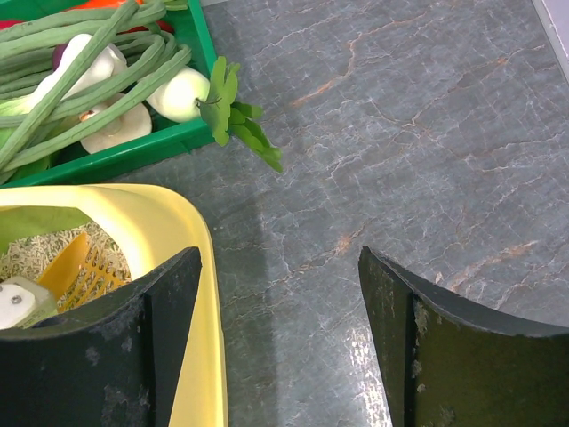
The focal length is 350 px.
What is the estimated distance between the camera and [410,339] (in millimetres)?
95

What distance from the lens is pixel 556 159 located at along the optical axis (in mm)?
350

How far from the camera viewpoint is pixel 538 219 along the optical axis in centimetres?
33.8

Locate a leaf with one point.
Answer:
(233, 116)

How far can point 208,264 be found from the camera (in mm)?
278

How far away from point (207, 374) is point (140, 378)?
183mm

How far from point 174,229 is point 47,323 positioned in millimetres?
195

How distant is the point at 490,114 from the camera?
0.368m

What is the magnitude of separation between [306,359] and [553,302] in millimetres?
236

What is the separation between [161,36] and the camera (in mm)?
380

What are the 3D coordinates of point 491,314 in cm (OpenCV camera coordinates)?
(4.8, 2.3, 7.9)

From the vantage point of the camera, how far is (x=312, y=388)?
1.062 ft

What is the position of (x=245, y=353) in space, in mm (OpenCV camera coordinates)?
(-36, 136, 337)

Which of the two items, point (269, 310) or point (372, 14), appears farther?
point (372, 14)

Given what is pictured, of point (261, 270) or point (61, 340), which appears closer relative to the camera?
point (61, 340)

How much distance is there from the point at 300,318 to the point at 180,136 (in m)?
0.211

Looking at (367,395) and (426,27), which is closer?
(367,395)

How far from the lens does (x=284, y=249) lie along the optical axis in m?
0.357
